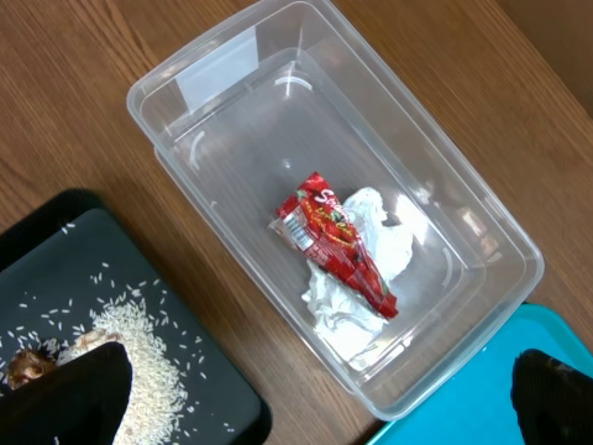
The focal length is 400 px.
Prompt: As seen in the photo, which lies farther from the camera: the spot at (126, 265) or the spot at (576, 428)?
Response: the spot at (126, 265)

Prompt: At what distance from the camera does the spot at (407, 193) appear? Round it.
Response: 0.41 metres

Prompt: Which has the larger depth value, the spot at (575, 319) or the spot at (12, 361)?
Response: the spot at (575, 319)

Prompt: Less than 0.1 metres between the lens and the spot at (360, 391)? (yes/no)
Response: no

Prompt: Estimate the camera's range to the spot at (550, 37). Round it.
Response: 0.45 metres

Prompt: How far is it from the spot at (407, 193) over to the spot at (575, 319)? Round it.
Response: 0.23 metres

